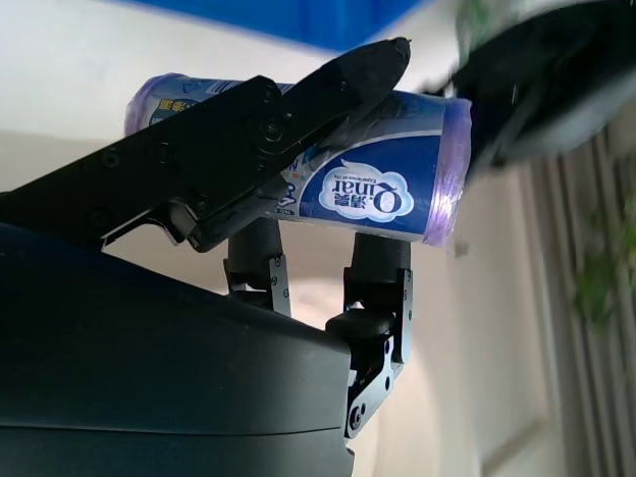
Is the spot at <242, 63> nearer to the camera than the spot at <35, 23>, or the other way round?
That's the spot at <35, 23>.
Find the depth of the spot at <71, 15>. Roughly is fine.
Depth: 28 centimeters.
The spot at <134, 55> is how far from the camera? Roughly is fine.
34 centimeters from the camera.
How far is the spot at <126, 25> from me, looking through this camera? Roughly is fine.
Around 30 centimeters.
